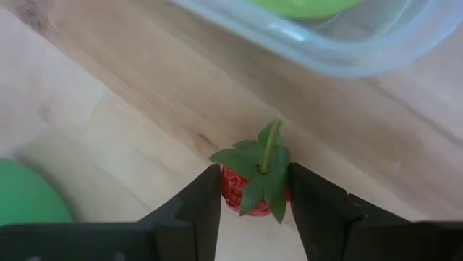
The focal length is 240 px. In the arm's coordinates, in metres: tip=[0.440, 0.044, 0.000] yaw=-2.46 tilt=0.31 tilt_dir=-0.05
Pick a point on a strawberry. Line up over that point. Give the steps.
Strawberry: pixel (255, 162)
Going straight down, the gripper lands at: (255, 172)
Offset right in the picture ≈ 0.001 m
Offset up in the picture ≈ 0.007 m
Picture right, in the arm's axes = (cos(yaw), sin(yaw)) = (cos(-2.46), sin(-2.46)) = (-0.777, -0.630)
Picture up, in the arm's axes = (-sin(yaw), cos(yaw)) = (0.630, -0.777)
Move = offset right × picture right + offset up × picture up = 0.001 × (-0.777, -0.630) + 0.007 × (0.630, -0.777) = (0.004, -0.006) m
Target = tip + move = (0.440, 0.044) + (0.004, -0.006) = (0.444, 0.038) m
Distance to move = √(0.004² + (-0.006)²) = 0.007 m
Lined up before the move (within 0.02 m)? 0.007 < 0.02, so yes
